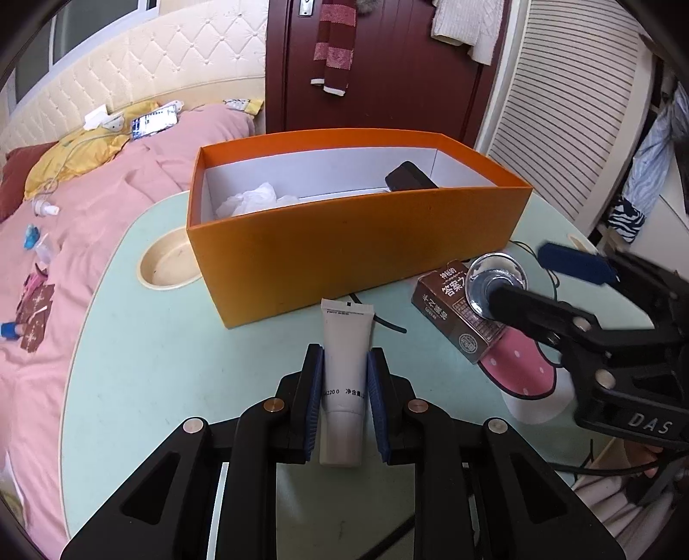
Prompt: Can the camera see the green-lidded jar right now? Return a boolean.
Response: False

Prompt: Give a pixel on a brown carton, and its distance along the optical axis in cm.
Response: (452, 308), 13.4 cm

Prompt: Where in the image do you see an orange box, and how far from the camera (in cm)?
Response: (353, 246), 13.1 cm

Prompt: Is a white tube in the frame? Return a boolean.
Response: True

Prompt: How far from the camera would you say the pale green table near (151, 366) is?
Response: 11.4 cm.

